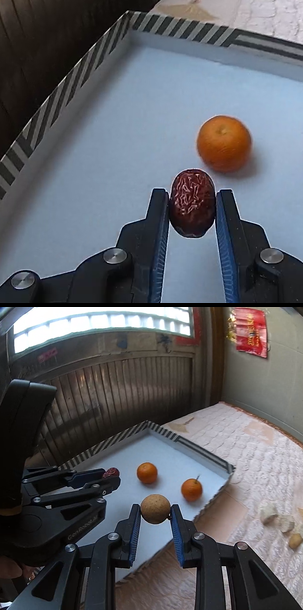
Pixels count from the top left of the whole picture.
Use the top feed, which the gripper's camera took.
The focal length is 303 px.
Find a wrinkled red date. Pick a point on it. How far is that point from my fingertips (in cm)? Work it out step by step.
Where the fingertips would meet: at (189, 206), depth ≈ 13.1 cm
Wrinkled red date: at (192, 203), depth ≈ 11.6 cm
Ahead = object depth − fingertip depth = 11.6 − 13.1 = -1.5 cm
Right of the fingertips ≈ 0.1 cm
Down from the fingertips ≈ -0.5 cm
Distance = √(ahead² + right² + down²) = √((-1.5)² + 0.1² + (-0.5)²) = 1.6 cm
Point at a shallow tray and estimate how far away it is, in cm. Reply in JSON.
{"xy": [37, 126], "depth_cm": 17.6}
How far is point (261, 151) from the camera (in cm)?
19.9
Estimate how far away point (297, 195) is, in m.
0.177
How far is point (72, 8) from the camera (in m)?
0.361
